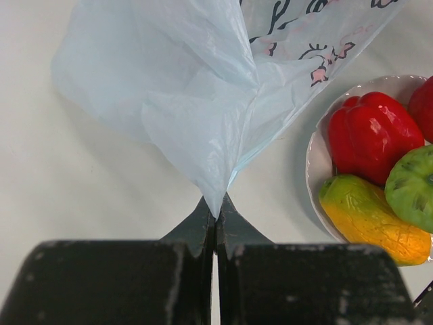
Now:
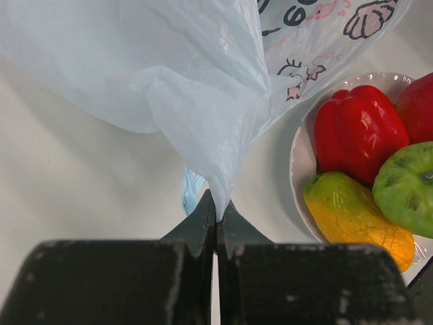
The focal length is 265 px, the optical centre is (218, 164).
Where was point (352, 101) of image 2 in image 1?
[361, 109]
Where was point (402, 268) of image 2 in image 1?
[419, 261]
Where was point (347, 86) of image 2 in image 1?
[360, 90]
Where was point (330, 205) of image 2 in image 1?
[344, 206]
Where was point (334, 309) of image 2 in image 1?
on the gripper
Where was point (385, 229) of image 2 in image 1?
[400, 226]
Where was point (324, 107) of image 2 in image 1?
[335, 114]
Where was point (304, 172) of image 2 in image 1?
[321, 174]
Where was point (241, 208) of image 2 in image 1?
[264, 210]
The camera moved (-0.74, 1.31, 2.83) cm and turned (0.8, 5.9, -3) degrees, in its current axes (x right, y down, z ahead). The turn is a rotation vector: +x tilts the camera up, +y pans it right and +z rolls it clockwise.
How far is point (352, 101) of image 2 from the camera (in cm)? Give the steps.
In image 1: (361, 109)
Lens distortion: small
Without the rotation = (361, 109) rotated by (-0.8, -5.9, 3) degrees = (330, 122)
Disparity in x = 330 − 352 = -22 px
Pixels from centre = 330 − 218 = 112 px
Depth = (focal length × move right − pixels from centre × move ahead) / disparity = (265 × (-0.74) − 112 × 2.83) / (-22) = (-196.1 − 316.96) / (-22) = -513.06 / (-22) = 23.3 cm
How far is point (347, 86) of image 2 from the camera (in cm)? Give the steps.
In image 1: (360, 90)
Lens distortion: small
Without the rotation = (360, 90) rotated by (-0.8, -5.9, 3) degrees = (330, 104)
Disparity in y = 104 − 86 = 18 px
Pixels from centre = 104 − 164 = -60 px
Depth = (focal length × move down − pixels from centre × move ahead) / disparity = (265 × 1.31 − (-60) × 2.83) / 18 = (347.15 − (-169.8)) / 18 = 516.95 / 18 = 28.7 cm
